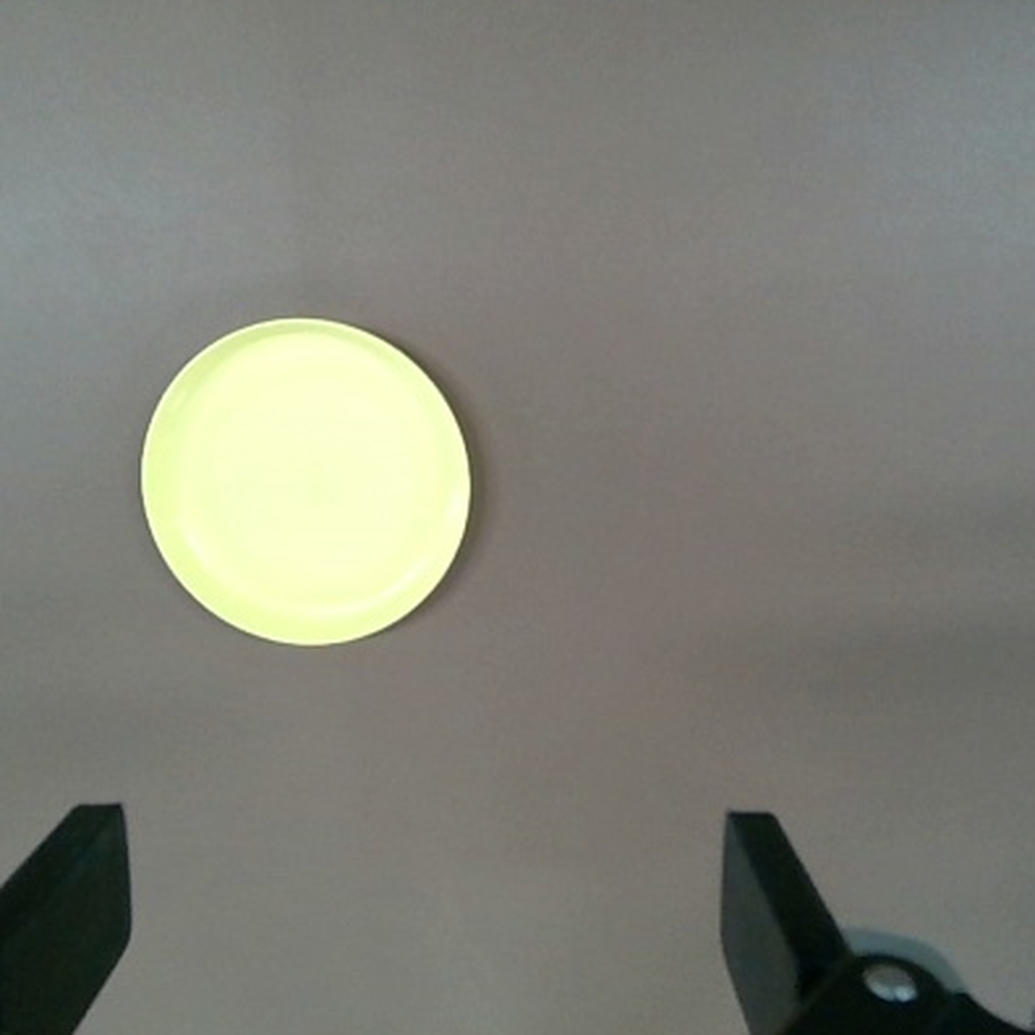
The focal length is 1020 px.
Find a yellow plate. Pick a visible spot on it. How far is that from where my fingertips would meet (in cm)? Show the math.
Where the fingertips would meet: pixel (436, 837), depth ≈ 16.4 cm
Yellow plate: pixel (307, 490), depth ≈ 57.2 cm
Forward = object depth − fingertip depth = 57.2 − 16.4 = 40.8 cm
Right of the fingertips ≈ -10.0 cm
Down from the fingertips ≈ -4.8 cm
Straight-line distance = √(forward² + right² + down²) = √(40.8² + (-10.0)² + (-4.8)²) = 42.3 cm
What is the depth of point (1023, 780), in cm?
57.9
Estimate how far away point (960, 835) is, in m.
0.585
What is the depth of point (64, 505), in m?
0.587
